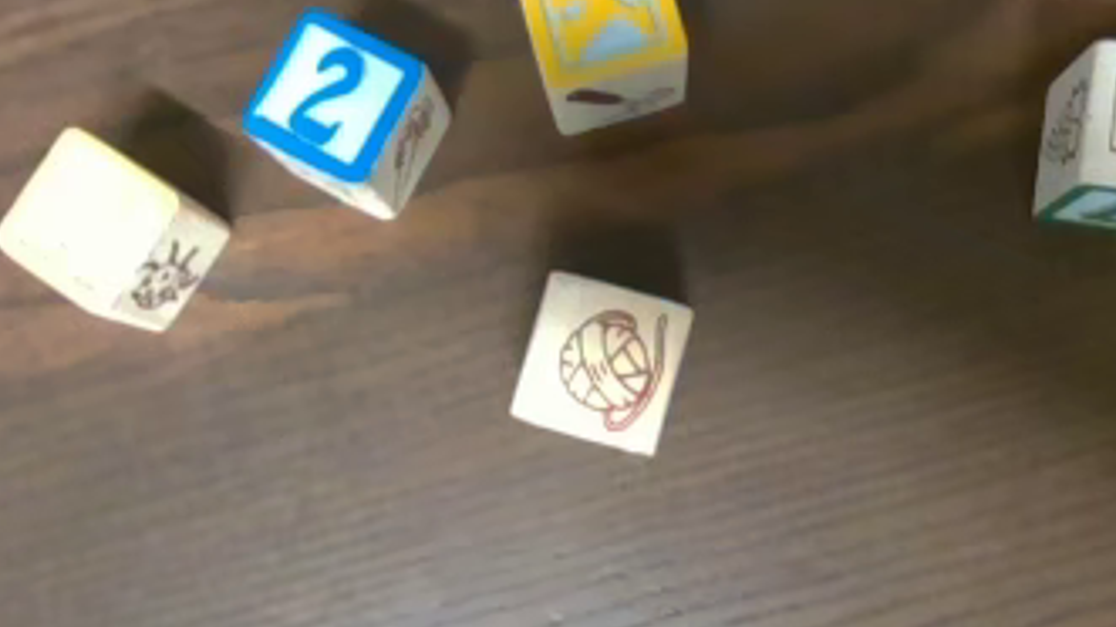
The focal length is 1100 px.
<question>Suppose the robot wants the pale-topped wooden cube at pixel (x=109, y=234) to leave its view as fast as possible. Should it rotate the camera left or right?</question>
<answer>Right</answer>
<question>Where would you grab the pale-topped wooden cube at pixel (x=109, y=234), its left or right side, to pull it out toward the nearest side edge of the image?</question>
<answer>Left</answer>
